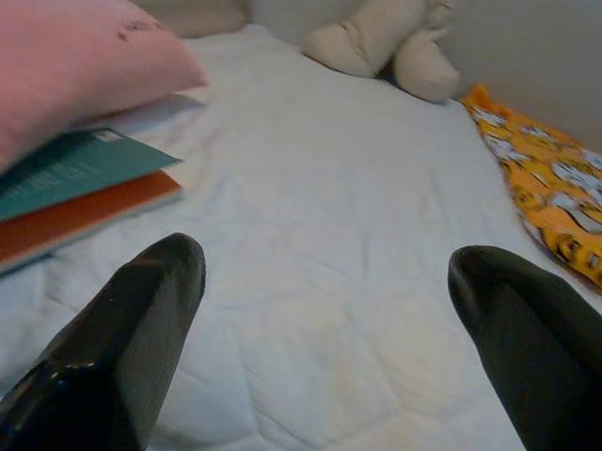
The point at (158, 272) has a depth from the camera of 7.6 cm.
The estimated depth of the point at (312, 269) from the camera is 37.7 cm.
The nearer to the camera, of the point at (213, 383) and the point at (217, 202), is the point at (213, 383).
From the lens, the point at (357, 403) is about 29.5 cm away.
The estimated distance from the point at (357, 403) to the point at (213, 383) is 11.1 cm.
